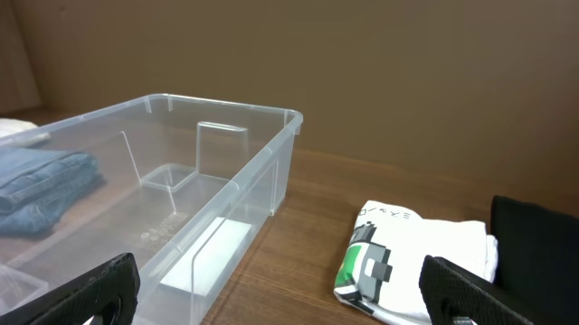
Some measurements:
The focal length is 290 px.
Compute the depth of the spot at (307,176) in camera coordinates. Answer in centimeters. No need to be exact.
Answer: It's 55 centimeters away.
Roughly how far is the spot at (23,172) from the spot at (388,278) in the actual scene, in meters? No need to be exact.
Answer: That's roughly 0.41 meters.
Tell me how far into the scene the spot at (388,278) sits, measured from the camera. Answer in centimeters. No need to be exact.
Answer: Estimated at 29 centimeters.
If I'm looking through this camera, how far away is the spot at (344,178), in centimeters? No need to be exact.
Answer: The camera is 54 centimeters from the spot at (344,178).
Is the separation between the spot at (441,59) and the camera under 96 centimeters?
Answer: yes
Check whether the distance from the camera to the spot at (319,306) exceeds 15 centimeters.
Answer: yes
